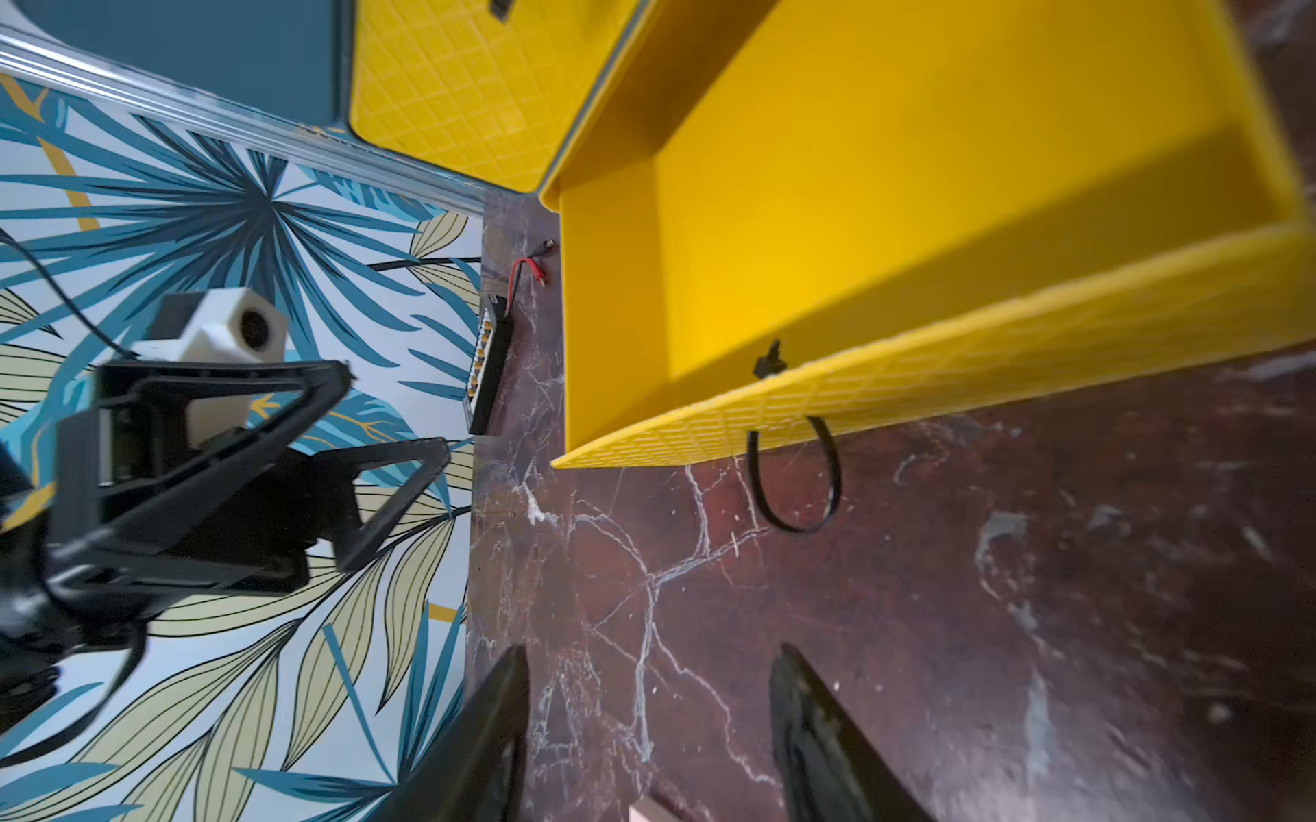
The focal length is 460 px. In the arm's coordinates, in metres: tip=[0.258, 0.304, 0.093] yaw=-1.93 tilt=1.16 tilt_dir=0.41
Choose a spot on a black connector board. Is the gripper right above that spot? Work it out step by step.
Black connector board: pixel (495, 323)
Spot straight below the gripper: (887, 628)
Gap right in the picture ≈ -0.383 m
Gap up in the picture ≈ 0.225 m
Picture right, in the arm's axes = (cos(yaw), sin(yaw)) = (cos(-1.93), sin(-1.93)) = (-0.352, -0.936)
Picture up, in the arm's axes = (-sin(yaw), cos(yaw)) = (0.936, -0.352)
Move = gap right · picture right + gap up · picture up = -0.383 · (-0.352, -0.936) + 0.225 · (0.936, -0.352) = (0.345, 0.279) m
New position = tip + move = (0.258, 0.304) + (0.345, 0.279) = (0.603, 0.583) m
Length of the move = √(0.345² + 0.279²) = 0.444 m
Lined up (within 0.02 m)? 0.444 ≥ 0.02, so no
